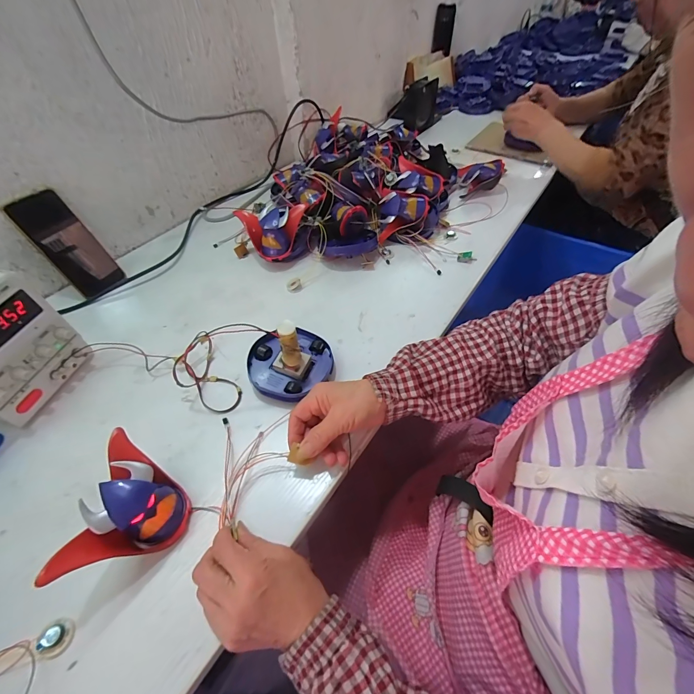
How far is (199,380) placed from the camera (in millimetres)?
453

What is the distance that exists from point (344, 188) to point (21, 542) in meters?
0.668

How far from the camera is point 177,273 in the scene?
593 millimetres

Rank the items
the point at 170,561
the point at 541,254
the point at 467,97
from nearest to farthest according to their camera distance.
the point at 170,561
the point at 541,254
the point at 467,97

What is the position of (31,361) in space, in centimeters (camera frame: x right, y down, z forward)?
(-38.5, 1.8, 40.6)

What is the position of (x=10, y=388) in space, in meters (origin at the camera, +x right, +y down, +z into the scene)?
(-0.392, 0.048, 0.387)

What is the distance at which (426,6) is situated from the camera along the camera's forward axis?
1051 millimetres

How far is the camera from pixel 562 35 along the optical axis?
138.8 cm

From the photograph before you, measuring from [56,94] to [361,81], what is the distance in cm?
74.9

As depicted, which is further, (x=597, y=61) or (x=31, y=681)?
(x=597, y=61)

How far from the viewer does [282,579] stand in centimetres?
27.5

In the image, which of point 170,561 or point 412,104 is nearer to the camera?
point 170,561

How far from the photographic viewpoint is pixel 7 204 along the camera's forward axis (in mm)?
486

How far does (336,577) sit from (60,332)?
1.631 ft

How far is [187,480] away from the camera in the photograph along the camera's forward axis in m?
0.374

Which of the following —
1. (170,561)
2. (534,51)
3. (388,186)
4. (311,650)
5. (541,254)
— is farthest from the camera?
(534,51)

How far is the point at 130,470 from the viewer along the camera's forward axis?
0.316m

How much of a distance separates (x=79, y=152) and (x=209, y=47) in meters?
0.319

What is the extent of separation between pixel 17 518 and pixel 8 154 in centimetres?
48.1

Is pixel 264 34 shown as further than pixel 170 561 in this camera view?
Yes

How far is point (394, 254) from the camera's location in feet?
2.021

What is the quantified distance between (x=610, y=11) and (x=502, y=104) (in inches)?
35.04

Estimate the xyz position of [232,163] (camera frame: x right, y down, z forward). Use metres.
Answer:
(-0.259, -0.414, 0.749)
